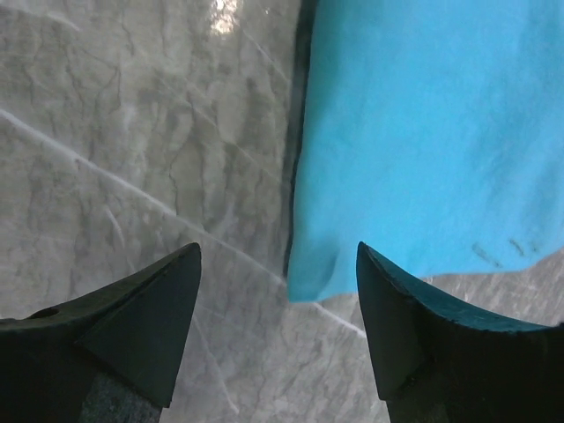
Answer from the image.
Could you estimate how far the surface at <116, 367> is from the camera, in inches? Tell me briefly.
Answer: 3.1 inches.
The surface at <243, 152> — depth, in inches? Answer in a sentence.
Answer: It's 6.0 inches away.
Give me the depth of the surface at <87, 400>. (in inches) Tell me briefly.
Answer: 2.8 inches or so.
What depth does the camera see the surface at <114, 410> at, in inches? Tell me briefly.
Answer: 3.1 inches.
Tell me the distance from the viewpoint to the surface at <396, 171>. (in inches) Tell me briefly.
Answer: Approximately 6.9 inches.
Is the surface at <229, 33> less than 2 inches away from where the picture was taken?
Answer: No.
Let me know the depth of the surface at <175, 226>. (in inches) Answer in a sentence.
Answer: Its depth is about 6.0 inches.
